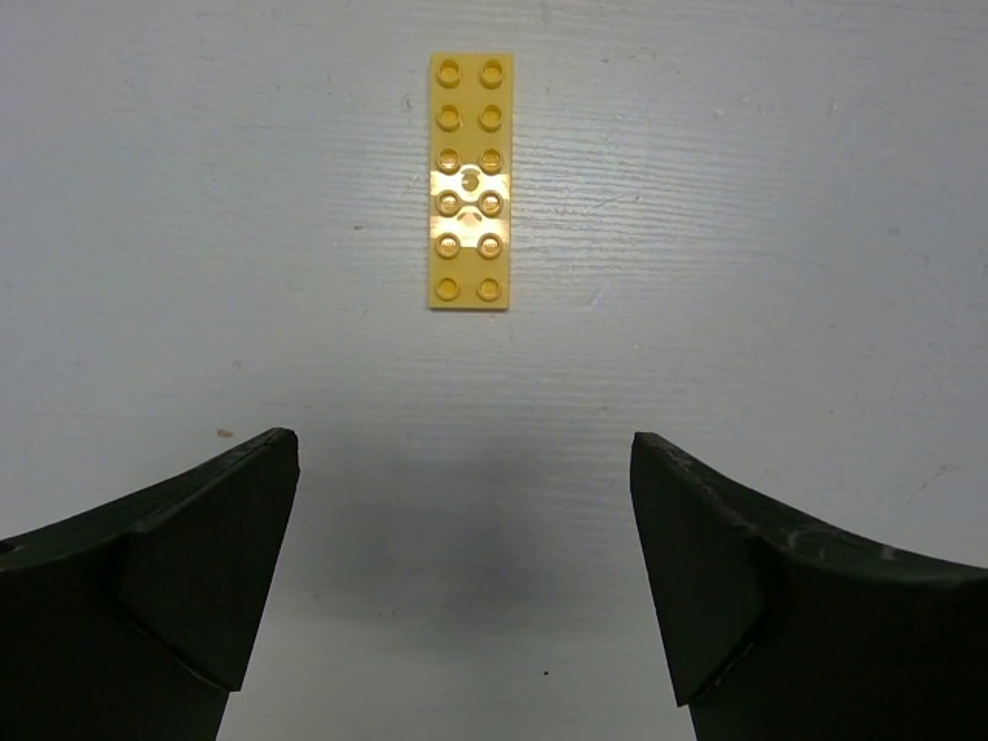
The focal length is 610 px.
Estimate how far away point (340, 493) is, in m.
0.255
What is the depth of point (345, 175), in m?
0.241
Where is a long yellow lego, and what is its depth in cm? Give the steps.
Location: (471, 84)
Edge pixels: (470, 54), (470, 309)
Apparent size = 309 − 54 = 255 px
Real size ≈ 9.5 cm
Depth = focal length × real size ÷ apparent size = 610 × 9.5 ÷ 255 = 22.7 cm
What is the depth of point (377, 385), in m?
0.249
